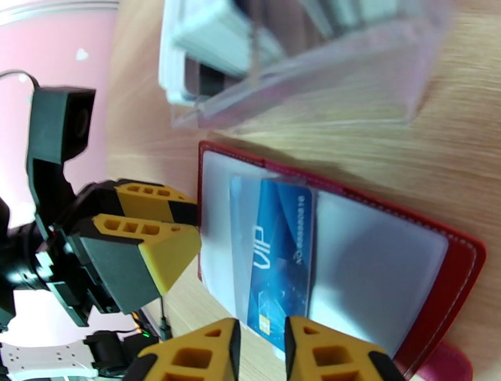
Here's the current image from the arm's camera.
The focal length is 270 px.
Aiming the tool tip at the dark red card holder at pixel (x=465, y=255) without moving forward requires 6 centimetres to the right and 4 centimetres up.
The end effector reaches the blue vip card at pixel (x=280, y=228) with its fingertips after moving 1 centimetre to the right, 2 centimetres up and 3 centimetres forward.
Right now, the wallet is 5 centimetres from the gripper tips.
